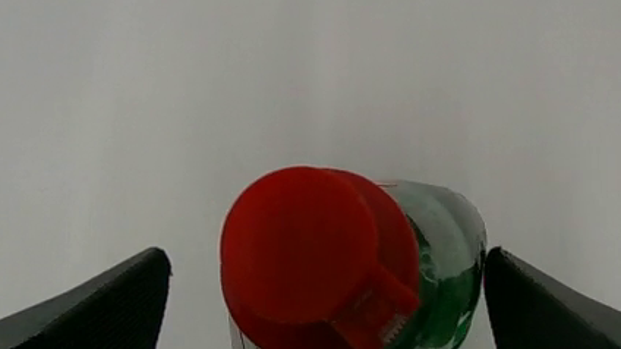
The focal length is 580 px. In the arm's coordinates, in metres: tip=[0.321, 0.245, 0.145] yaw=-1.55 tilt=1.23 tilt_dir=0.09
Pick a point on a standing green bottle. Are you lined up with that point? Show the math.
Standing green bottle: pixel (347, 296)
Spot straight below the gripper: (327, 262)
Offset right in the picture ≈ 0.017 m
Offset up in the picture ≈ -0.020 m
Picture right, in the arm's axes = (cos(yaw), sin(yaw)) = (cos(-1.55), sin(-1.55)) = (0.021, -1.000)
Picture up, in the arm's axes = (-sin(yaw), cos(yaw)) = (1.000, 0.021)
Move = offset right × picture right + offset up × picture up = 0.017 × (0.021, -1.000) + (-0.020) × (1.000, 0.021) = (-0.020, -0.017) m
Target = tip + move = (0.321, 0.245) + (-0.020, -0.017) = (0.301, 0.228) m
Distance to move = √((-0.020)² + (-0.017)²) = 0.026 m
Lined up (within 0.02 m)? 0.026 ≥ 0.02, so no
